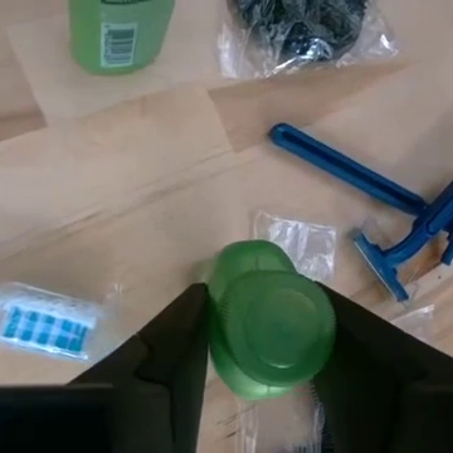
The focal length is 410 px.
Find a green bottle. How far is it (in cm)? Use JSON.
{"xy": [117, 25], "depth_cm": 13.7}
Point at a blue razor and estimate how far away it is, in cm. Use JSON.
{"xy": [436, 218], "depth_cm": 19.3}
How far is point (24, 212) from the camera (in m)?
0.16
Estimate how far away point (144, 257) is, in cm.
16.7
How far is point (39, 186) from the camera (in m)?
0.16
